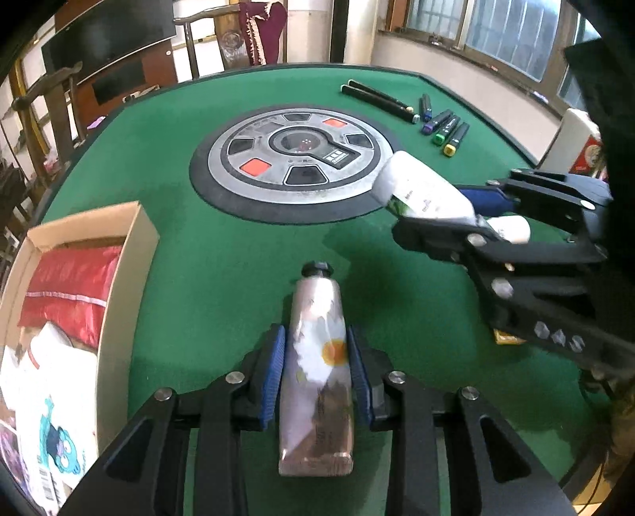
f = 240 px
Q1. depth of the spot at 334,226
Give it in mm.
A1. 172 millimetres

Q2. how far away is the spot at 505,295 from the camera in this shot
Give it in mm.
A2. 61 millimetres

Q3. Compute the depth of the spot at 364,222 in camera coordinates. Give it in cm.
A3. 17.6 centimetres

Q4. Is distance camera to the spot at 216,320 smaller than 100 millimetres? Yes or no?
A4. No

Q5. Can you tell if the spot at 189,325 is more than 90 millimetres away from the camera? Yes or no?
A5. Yes

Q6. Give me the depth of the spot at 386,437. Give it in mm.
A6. 101 millimetres

